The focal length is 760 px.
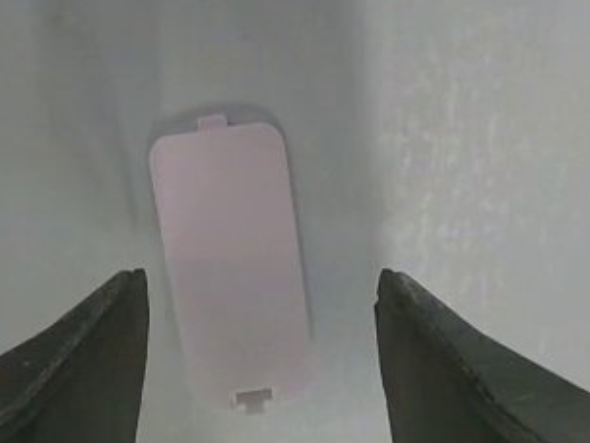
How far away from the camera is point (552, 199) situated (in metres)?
0.161

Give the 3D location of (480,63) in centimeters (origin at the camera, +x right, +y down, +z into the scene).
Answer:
(3.6, -3.1, 15.0)

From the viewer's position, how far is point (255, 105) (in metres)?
0.150

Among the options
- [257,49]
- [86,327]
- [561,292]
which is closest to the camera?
[86,327]

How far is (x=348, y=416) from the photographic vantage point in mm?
176

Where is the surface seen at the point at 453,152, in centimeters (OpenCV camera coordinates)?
(3.2, -1.4, 15.6)

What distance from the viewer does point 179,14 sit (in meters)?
0.143

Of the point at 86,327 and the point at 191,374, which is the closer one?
the point at 86,327

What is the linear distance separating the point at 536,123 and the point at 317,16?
50 millimetres

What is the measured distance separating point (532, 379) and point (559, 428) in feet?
0.056

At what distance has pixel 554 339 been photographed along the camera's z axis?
0.565 feet

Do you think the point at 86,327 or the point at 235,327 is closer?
the point at 86,327

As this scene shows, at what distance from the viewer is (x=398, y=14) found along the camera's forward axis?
14.6cm

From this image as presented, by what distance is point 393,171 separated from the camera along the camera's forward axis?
157 millimetres

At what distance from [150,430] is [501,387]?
0.350 feet

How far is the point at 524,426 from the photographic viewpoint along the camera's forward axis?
0.077 meters

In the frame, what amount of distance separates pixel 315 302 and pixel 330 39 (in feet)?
0.184

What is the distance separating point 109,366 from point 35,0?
0.241 ft

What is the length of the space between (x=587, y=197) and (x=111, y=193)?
99 mm

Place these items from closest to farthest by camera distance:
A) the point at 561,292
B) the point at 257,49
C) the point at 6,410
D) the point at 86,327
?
the point at 6,410, the point at 86,327, the point at 257,49, the point at 561,292

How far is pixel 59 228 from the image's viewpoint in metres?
0.157

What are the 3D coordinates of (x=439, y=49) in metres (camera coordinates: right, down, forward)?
(0.028, -0.034, 0.149)

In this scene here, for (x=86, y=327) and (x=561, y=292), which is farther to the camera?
(x=561, y=292)
